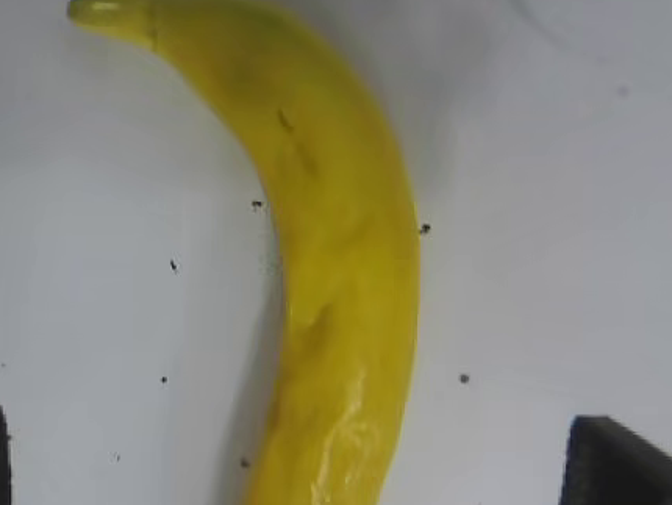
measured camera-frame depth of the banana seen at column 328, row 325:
19.7 cm
